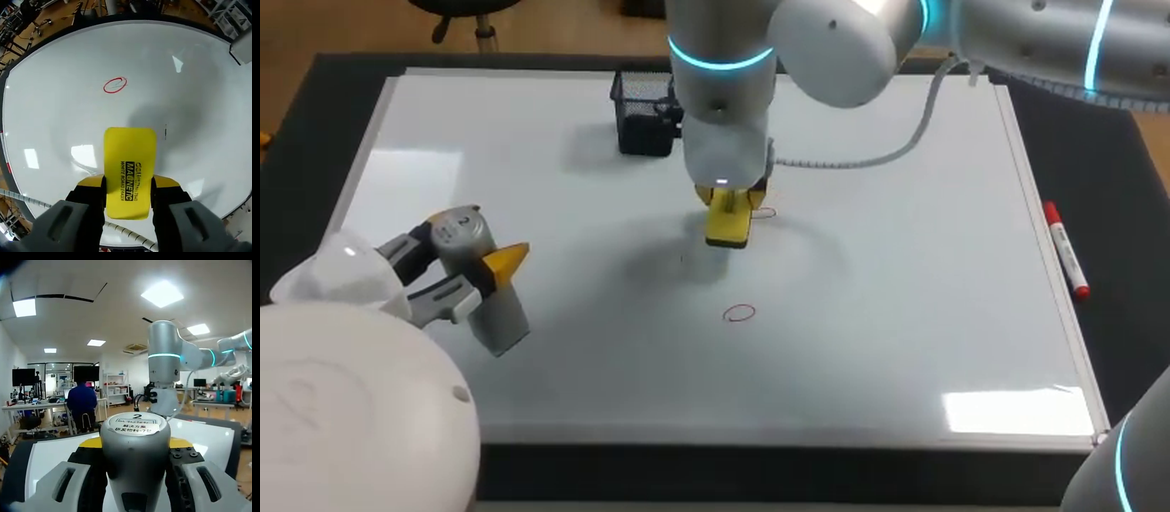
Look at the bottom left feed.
The distance from the camera to pixel x=67, y=354 is 4.82 metres.
The vector from pixel x=67, y=354 to pixel x=212, y=459 has a length of 5.90 metres.
Looking through the camera, pixel x=109, y=409 is about 4.40 metres away.
Looking through the camera, pixel x=212, y=459 is about 0.23 metres away.
In this image, the depth of pixel x=44, y=412 is roughly 3.69 metres.
From the lens, pixel x=225, y=430 is about 0.37 metres away.
The camera is separated from pixel x=129, y=319 by 2.47 metres.
